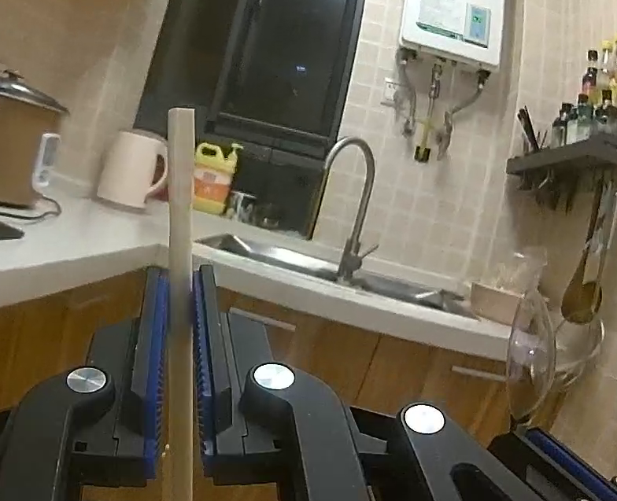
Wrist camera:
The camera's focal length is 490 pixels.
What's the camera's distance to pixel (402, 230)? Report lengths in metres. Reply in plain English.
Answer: The scene depth at pixel (402, 230) is 1.56 meters.
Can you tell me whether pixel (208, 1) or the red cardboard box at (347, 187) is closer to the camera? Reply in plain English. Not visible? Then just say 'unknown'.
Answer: unknown
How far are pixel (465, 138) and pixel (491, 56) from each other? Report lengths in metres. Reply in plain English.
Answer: Measured in 3D, the distance from pixel (465, 138) to pixel (491, 56) is 0.28 meters.
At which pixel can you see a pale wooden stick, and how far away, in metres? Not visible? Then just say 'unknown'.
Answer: (179, 210), 0.14 meters
